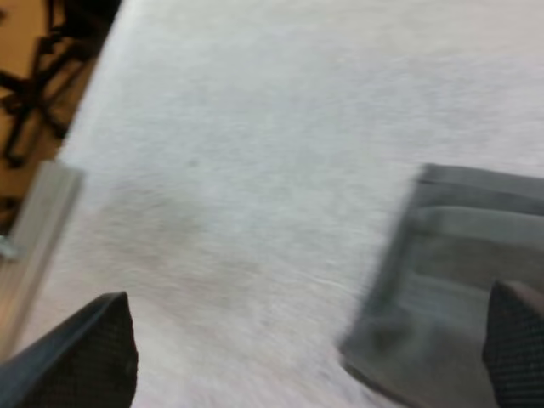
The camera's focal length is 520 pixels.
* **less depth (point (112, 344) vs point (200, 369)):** Point (112, 344).
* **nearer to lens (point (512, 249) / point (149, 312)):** Point (512, 249).
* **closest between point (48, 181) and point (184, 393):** Point (184, 393).
